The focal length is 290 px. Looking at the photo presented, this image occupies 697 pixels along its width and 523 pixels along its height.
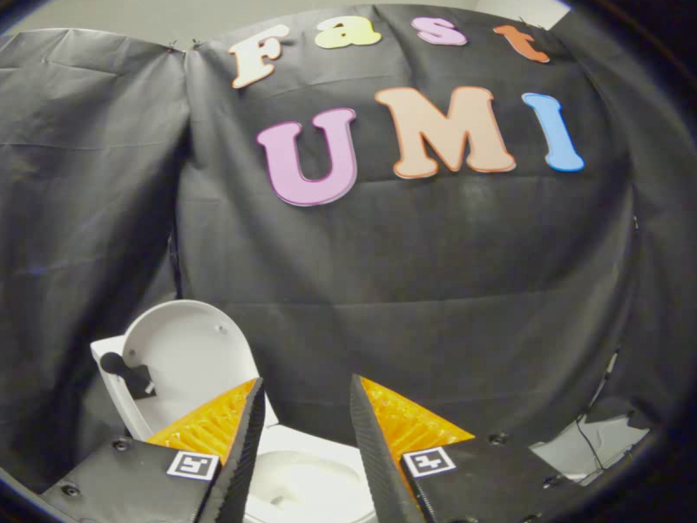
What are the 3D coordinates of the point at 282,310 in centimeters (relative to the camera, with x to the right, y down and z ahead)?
(-19.4, 16.8, 82.0)

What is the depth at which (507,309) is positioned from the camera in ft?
2.352

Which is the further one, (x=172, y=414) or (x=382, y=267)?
(x=382, y=267)

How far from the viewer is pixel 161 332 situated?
47.1cm

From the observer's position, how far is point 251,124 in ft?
2.634

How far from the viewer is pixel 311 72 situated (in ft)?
2.390

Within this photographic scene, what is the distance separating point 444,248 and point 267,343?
612mm

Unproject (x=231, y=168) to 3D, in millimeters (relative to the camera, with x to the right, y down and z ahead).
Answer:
(-371, -352, 828)

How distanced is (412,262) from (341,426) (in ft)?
2.154

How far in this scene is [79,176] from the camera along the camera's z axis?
0.506 m

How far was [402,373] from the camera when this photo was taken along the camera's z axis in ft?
2.525

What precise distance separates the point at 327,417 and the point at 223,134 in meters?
1.159

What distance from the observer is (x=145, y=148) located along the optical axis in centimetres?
69.0

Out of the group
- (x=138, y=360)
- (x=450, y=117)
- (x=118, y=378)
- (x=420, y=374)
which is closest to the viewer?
(x=118, y=378)

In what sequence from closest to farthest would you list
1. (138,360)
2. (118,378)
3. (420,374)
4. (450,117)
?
(118,378) < (138,360) < (450,117) < (420,374)

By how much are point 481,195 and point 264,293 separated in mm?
701

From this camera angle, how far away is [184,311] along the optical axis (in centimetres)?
52.8

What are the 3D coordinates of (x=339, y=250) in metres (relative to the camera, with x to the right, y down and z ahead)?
(-0.025, -0.035, 0.787)

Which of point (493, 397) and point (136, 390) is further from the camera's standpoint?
point (493, 397)

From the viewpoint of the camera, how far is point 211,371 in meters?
0.567

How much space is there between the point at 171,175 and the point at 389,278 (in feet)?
2.658

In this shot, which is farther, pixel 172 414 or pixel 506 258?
pixel 506 258

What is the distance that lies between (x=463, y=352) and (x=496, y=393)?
0.217m
